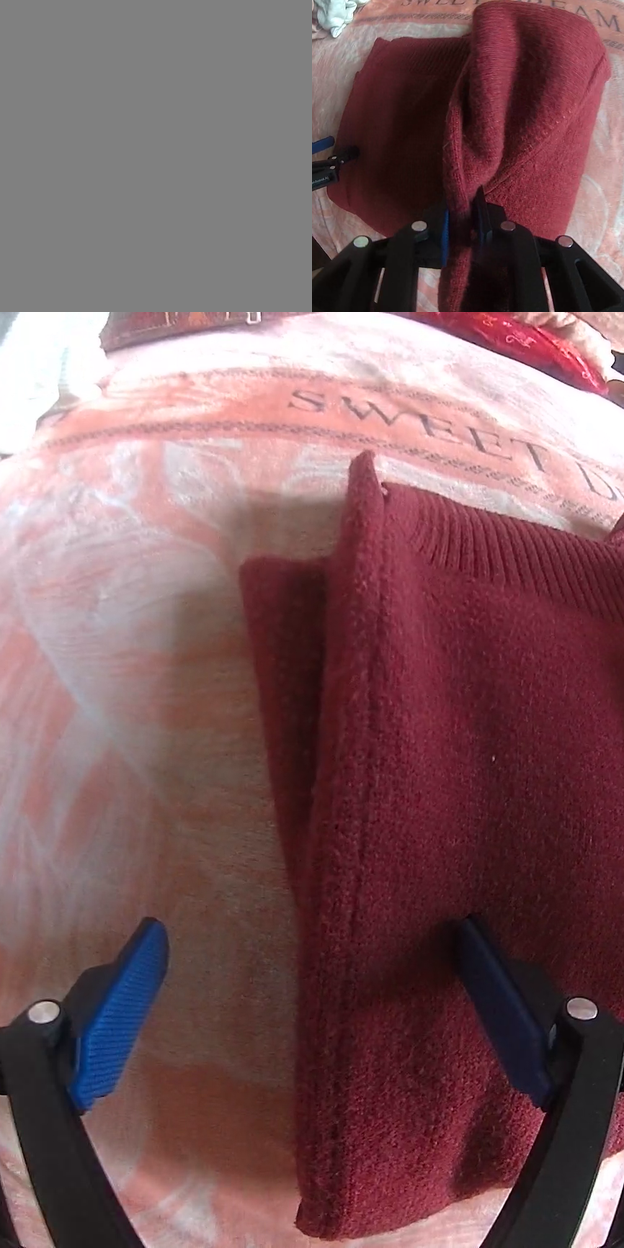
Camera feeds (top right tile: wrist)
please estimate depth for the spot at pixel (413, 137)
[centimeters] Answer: approx. 21.0 centimeters
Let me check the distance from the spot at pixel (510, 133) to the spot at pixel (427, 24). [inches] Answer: approx. 10.3 inches
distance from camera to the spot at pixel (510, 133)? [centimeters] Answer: approx. 13.1 centimeters
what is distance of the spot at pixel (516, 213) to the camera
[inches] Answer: approx. 5.2 inches
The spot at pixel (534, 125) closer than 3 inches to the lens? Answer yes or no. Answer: no
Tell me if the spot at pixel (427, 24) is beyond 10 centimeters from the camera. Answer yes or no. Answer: yes
